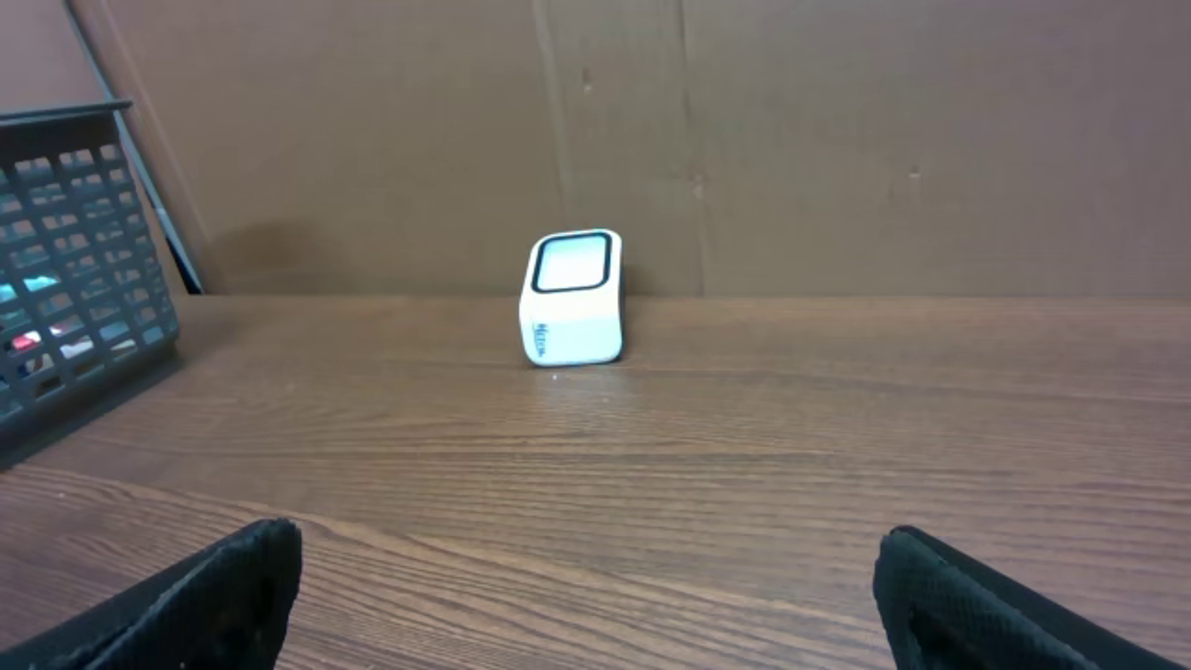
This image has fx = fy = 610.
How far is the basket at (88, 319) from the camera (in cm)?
57.7
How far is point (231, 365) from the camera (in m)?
0.669
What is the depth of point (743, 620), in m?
0.288
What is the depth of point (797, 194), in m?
0.567
